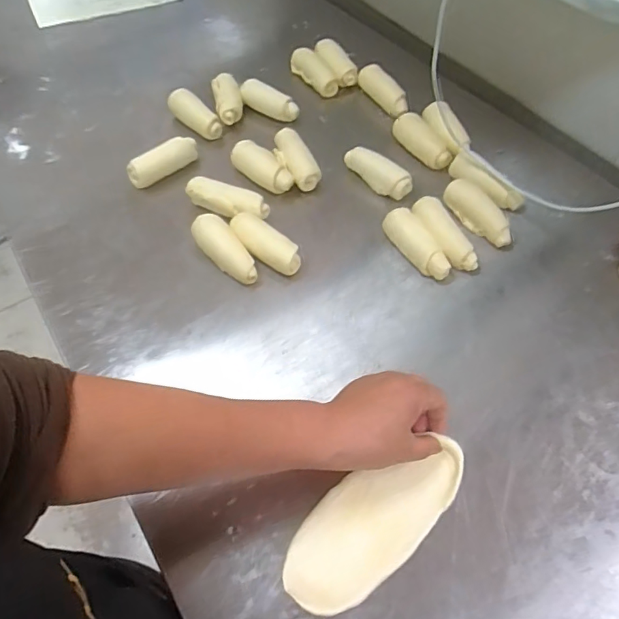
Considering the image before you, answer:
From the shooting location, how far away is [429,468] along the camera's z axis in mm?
412

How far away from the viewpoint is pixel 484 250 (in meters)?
0.56

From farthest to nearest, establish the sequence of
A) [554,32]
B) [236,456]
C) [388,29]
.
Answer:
[388,29] > [554,32] > [236,456]

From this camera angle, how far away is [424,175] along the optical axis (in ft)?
2.10

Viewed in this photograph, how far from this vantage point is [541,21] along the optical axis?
0.67 metres

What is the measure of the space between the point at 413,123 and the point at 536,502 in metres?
0.47

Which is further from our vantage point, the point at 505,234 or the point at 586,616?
the point at 505,234

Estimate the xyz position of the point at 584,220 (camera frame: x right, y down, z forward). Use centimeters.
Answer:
(33.3, -10.8, 58.8)

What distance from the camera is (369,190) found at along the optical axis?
0.63 m

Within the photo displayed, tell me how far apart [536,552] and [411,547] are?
0.329 ft

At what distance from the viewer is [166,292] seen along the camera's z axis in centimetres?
52.9

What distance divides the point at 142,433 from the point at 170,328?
8.66 inches

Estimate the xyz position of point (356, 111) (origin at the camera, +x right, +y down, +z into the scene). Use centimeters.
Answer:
(6.8, -28.6, 70.7)

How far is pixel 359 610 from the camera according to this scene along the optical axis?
14.28 inches

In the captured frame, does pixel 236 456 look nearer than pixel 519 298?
Yes

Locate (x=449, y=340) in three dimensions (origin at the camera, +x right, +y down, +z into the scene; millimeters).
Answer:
(141, 31, 491)

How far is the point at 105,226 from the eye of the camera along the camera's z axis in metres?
0.59

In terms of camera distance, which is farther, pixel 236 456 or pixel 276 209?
pixel 276 209

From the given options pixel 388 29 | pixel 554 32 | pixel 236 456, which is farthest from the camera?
pixel 388 29

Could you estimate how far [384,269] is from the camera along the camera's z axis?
545mm

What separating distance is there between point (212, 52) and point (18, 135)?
1.068 feet

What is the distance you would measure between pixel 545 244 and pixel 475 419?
25.3 cm

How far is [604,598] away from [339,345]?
292 millimetres
